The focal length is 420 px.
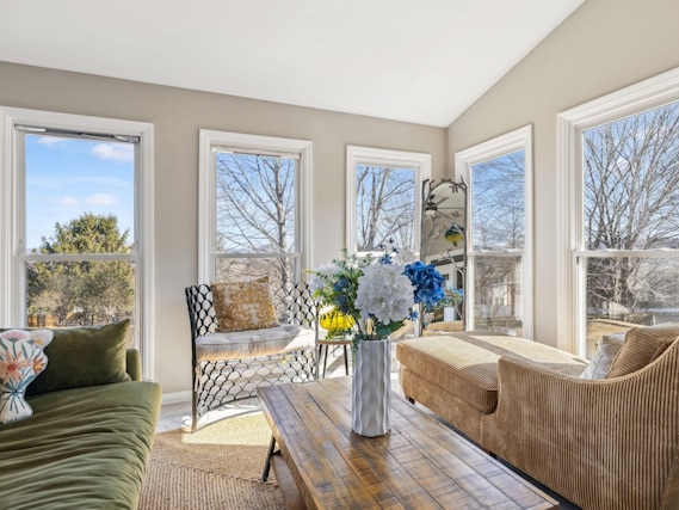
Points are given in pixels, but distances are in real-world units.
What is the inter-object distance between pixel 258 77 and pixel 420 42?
1264mm

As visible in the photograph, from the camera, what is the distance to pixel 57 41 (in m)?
2.74

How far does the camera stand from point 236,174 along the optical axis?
3586 millimetres

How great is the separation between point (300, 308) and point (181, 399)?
3.84ft

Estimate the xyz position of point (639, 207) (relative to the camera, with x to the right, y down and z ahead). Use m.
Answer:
(1.86, -0.30, 2.52)

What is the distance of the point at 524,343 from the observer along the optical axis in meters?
2.84

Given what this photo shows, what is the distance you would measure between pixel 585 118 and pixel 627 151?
37cm

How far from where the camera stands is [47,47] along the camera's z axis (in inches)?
110

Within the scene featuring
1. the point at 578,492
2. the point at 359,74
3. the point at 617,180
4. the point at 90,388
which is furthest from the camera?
the point at 359,74

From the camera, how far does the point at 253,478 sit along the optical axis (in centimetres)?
214

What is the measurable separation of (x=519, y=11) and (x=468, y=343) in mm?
2280

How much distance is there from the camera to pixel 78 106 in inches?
120

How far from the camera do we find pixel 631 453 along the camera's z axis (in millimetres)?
1392

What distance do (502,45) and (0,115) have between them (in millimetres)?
3575

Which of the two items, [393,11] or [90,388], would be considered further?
[393,11]

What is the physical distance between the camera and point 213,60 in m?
3.06

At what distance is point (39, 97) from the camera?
9.69 feet

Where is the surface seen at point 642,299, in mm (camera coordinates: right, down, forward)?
(1864, 271, 2493)

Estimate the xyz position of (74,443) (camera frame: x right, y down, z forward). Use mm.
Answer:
(-968, 690, 1555)

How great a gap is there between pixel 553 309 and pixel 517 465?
1.49 meters

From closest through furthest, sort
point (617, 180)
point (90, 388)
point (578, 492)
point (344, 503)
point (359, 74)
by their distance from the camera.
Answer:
1. point (344, 503)
2. point (578, 492)
3. point (90, 388)
4. point (617, 180)
5. point (359, 74)

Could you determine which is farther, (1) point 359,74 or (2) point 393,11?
(1) point 359,74
